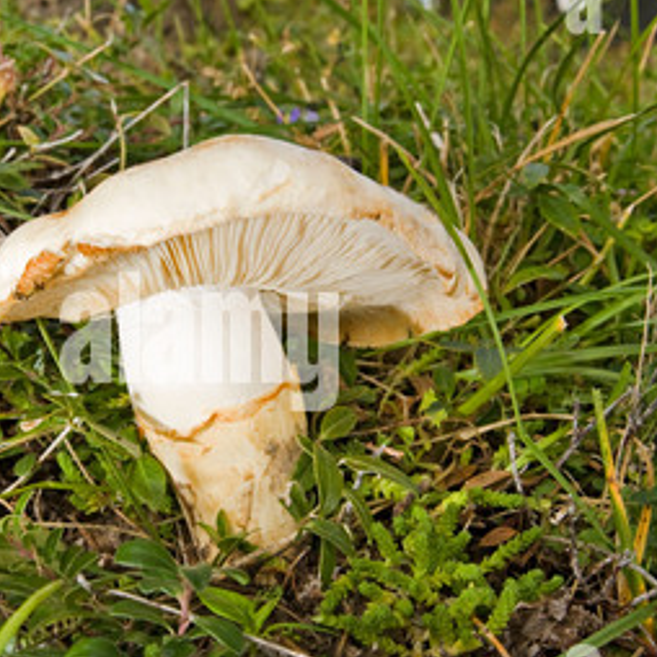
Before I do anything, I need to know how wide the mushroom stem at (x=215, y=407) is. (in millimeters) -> 36mm.
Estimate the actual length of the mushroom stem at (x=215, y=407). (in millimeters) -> 61mm.
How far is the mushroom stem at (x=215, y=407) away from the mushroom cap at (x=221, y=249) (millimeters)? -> 41mm.
